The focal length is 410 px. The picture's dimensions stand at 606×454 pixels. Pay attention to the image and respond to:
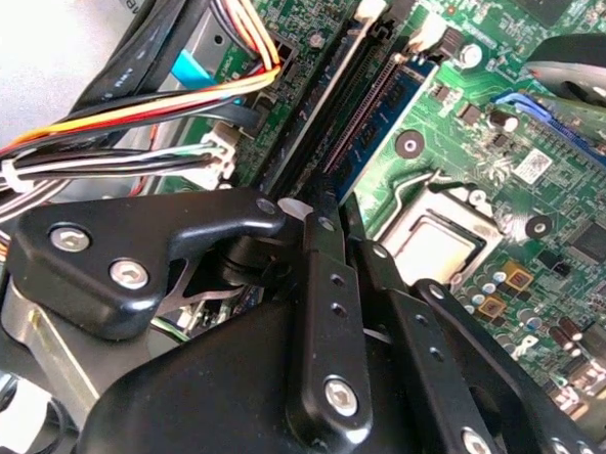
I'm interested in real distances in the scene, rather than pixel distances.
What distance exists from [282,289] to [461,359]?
5.1cm

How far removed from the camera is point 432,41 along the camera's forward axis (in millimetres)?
135

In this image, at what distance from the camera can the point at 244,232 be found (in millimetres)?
107

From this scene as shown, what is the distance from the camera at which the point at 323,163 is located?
0.160 m

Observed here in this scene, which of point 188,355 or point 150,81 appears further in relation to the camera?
point 150,81

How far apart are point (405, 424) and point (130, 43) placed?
105 millimetres

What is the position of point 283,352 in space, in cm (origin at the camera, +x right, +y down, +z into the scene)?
(-0.4, 2.4, 7.8)

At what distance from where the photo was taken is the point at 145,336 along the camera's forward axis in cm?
7.6

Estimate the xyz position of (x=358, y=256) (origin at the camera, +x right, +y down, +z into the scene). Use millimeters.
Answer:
(17, 9, 128)

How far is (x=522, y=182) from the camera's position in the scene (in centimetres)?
17.6

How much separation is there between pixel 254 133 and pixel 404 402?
10.5 centimetres

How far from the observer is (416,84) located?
135 millimetres

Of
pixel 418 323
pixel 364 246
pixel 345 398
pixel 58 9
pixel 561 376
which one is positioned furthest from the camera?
pixel 561 376

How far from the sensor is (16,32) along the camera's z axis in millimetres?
158

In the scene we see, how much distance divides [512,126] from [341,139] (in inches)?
2.53

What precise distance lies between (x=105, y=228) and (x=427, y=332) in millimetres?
73

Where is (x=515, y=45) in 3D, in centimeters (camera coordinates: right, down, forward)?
(7.9, -6.8, 15.1)

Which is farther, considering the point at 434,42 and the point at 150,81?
the point at 434,42

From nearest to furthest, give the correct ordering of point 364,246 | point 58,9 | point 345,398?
point 345,398 → point 364,246 → point 58,9

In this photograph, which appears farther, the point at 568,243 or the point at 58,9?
the point at 568,243

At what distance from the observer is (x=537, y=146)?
6.67 inches

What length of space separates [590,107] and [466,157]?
0.187ft

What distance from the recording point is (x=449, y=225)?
0.180 m
